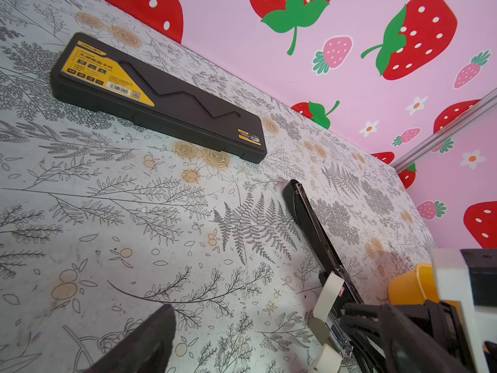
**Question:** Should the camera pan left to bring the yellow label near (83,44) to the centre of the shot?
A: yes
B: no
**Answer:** A

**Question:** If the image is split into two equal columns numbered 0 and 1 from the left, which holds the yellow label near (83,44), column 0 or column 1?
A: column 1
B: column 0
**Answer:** B

